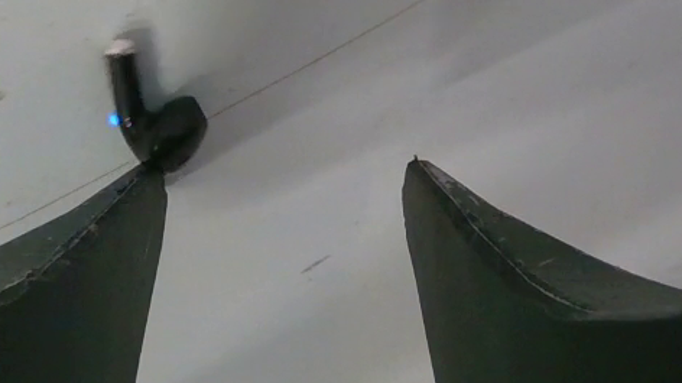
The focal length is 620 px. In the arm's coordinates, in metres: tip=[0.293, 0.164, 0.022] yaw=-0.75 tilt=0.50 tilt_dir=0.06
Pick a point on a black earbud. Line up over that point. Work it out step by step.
Black earbud: at (165, 133)
Where the gripper would land: (267, 147)
Offset right in the image ≈ -0.026 m
Offset up in the image ≈ 0.013 m
Image right, in the arm's axes = (cos(yaw), sin(yaw)) = (cos(-0.75), sin(-0.75)) = (0.732, -0.682)
Image up, in the arm's axes = (-sin(yaw), cos(yaw)) = (0.682, 0.732)
Move = offset right × image right + offset up × image up = -0.026 × (0.732, -0.682) + 0.013 × (0.682, 0.732) = (-0.010, 0.027) m
Goal = tip + move = (0.293, 0.164) + (-0.010, 0.027) = (0.283, 0.191) m
Length of the move = √((-0.010)² + 0.027²) = 0.029 m
Lined up before the move (within 0.02 m)? 0.029 ≥ 0.02, so no
